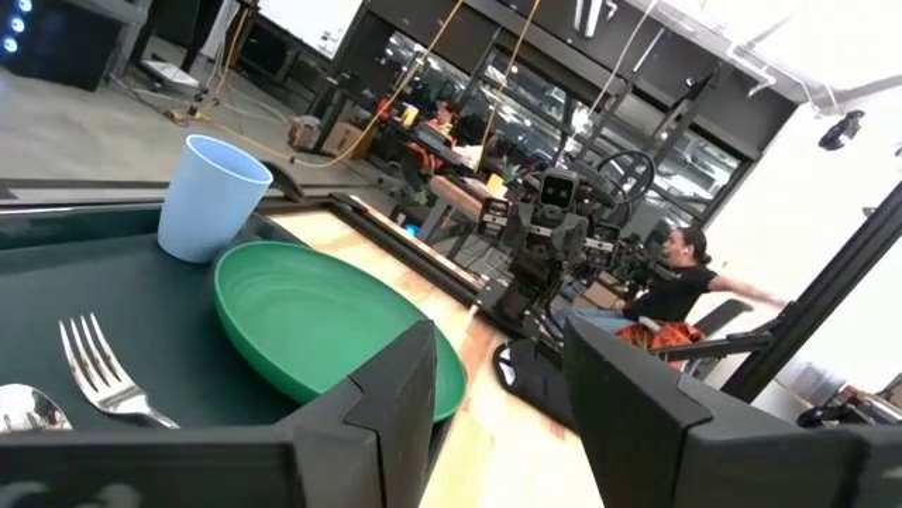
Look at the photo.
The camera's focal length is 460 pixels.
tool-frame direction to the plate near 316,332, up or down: down
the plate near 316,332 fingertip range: 355 mm
